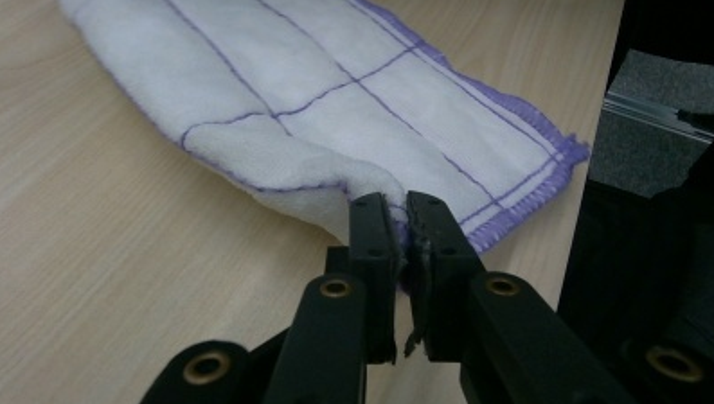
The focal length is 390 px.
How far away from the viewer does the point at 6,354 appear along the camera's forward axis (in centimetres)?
11.6

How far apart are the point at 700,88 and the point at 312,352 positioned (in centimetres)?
136.2

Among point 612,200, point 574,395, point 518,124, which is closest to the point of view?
point 574,395

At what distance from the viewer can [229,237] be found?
13.9 centimetres

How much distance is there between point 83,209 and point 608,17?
0.282m

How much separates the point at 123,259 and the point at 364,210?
92mm

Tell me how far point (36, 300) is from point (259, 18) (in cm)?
15.0

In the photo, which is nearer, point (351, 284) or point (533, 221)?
point (351, 284)

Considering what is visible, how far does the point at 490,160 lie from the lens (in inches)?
6.01

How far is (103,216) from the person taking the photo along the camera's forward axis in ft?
0.465

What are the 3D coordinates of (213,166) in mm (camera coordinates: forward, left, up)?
(124, 46, 11)

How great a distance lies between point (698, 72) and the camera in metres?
1.044

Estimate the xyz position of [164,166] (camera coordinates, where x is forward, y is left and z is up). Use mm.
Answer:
(154, 76, 14)

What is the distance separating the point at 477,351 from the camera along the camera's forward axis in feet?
0.229

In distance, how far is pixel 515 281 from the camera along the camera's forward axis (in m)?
0.069

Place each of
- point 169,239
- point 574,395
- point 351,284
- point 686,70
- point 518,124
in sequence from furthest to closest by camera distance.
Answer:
point 686,70 > point 518,124 > point 169,239 > point 351,284 > point 574,395

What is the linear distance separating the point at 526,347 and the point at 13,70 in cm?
23.4

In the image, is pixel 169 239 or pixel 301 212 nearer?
pixel 301 212

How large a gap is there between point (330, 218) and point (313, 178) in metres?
0.014

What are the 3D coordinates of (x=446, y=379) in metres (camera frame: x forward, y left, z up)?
(0.117, -0.027, -0.053)

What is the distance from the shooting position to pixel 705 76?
103.6 centimetres

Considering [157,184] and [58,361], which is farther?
[157,184]

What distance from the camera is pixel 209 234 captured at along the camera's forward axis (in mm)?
140
